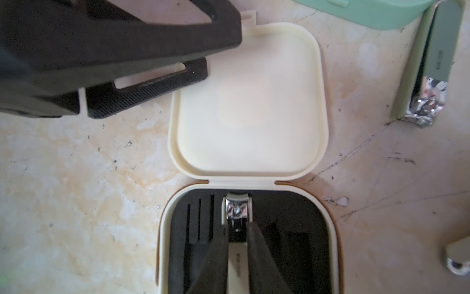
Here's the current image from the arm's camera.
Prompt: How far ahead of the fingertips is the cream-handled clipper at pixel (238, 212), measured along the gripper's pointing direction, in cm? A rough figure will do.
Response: roughly 1 cm

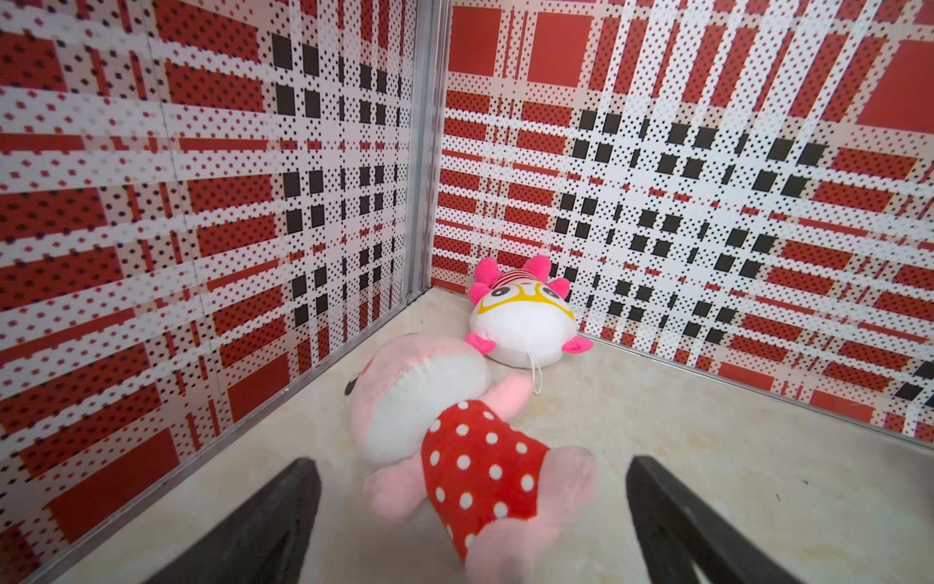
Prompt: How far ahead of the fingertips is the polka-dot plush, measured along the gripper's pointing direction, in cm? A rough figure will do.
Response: roughly 6 cm

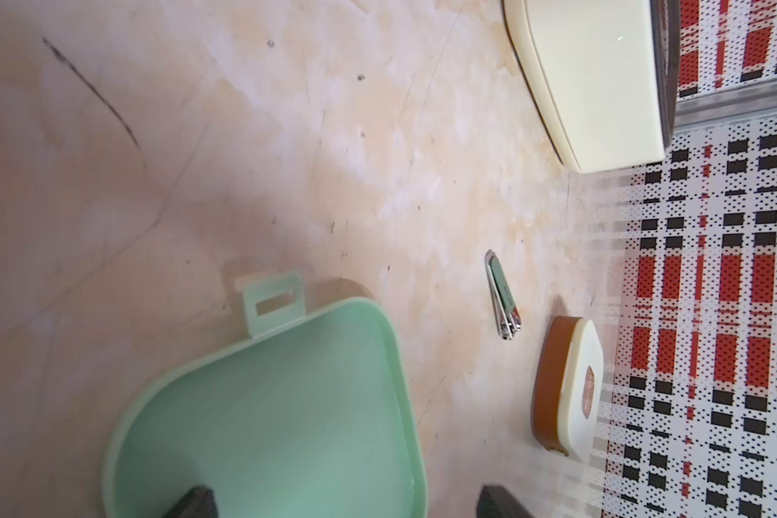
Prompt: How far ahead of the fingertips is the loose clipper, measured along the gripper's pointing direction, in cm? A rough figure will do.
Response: roughly 15 cm

